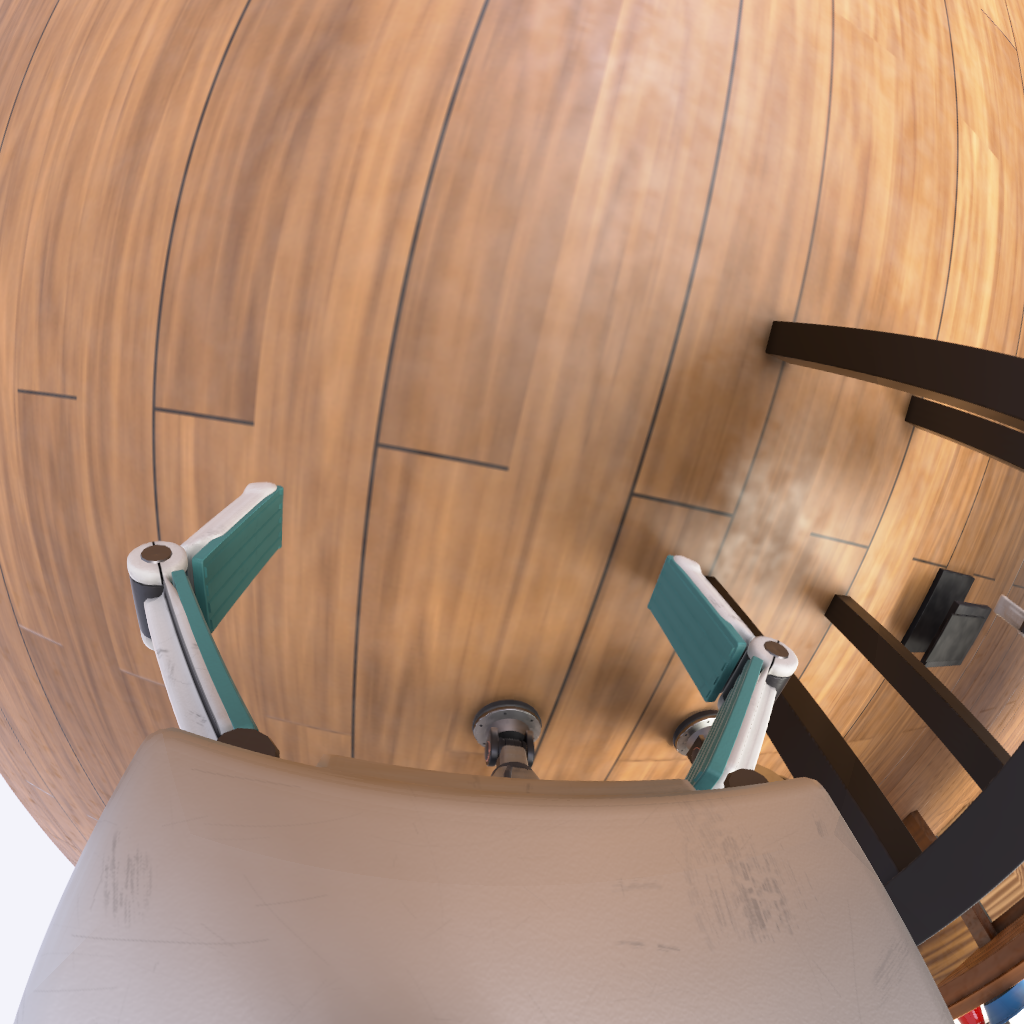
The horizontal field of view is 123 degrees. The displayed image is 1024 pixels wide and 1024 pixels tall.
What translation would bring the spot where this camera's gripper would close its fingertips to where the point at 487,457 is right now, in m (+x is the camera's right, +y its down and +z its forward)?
(-0.012, -0.070, 0.316)

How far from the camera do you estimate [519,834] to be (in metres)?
0.043

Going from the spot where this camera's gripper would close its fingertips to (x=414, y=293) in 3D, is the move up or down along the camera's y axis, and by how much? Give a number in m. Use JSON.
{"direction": "up", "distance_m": 0.224}

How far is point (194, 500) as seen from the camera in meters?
0.476

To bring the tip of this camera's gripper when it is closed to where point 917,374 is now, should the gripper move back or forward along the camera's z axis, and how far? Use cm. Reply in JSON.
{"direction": "forward", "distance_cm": 8.2}

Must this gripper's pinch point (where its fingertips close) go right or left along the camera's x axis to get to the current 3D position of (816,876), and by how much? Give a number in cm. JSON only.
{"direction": "right", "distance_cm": 5.1}

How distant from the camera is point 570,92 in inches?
13.56

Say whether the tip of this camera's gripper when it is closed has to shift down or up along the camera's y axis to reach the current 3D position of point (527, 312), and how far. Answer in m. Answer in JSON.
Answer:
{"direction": "up", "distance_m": 0.208}

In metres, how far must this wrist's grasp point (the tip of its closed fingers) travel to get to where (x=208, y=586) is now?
0.093

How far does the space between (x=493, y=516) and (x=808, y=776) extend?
0.400 meters

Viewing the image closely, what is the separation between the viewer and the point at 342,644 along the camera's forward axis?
0.564 m

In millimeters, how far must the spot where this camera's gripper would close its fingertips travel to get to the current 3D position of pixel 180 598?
104

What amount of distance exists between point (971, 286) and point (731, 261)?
1.589 feet

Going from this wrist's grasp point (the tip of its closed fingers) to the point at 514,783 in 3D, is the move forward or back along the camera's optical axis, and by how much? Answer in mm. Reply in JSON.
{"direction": "back", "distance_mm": 115}

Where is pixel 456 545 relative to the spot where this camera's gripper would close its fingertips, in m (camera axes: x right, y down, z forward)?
(-0.048, 0.023, 0.352)

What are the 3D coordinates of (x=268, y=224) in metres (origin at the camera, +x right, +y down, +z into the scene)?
(-0.244, -0.289, 0.374)

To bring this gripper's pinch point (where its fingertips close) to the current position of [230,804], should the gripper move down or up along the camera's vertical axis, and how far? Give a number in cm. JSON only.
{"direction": "down", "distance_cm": 1.6}

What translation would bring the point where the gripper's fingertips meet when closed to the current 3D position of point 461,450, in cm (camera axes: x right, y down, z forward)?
(-3.9, -7.7, 31.1)

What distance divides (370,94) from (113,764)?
4.081ft

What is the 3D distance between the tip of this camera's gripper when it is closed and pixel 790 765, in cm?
35.0
